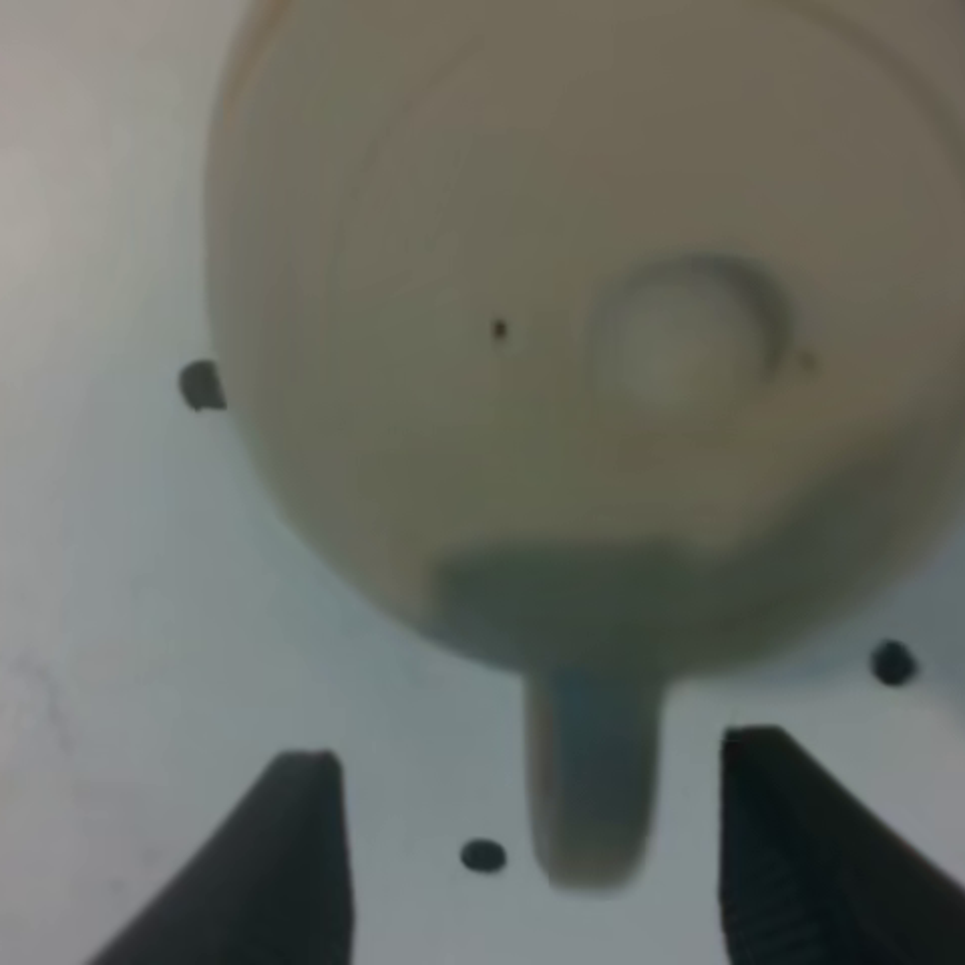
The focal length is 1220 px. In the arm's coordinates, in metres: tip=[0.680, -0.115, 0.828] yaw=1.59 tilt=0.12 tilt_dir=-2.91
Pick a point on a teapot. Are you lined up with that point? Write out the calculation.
Teapot: at (624, 304)
Going straight down, the gripper lands at: (503, 571)
Gap right in the picture: about 0.017 m
Gap up in the picture: about 0.040 m
Picture right, in the arm's axes = (cos(yaw), sin(yaw)) = (cos(1.59), sin(1.59)) = (-0.019, 1.000)
Picture up, in the arm's axes = (-sin(yaw), cos(yaw)) = (-1.000, -0.019)
Move = gap right * picture right + gap up * picture up = 0.017 * (-0.019, 1.000) + 0.040 * (-1.000, -0.019) = (-0.040, 0.016) m
New position = tip + move = (0.680, -0.115) + (-0.040, 0.016) = (0.640, -0.099) m
Distance to move = sqrt((-0.040)^2 + 0.016^2) = 0.043 m
Lined up (within 0.02 m)? 0.043 >= 0.02, so no
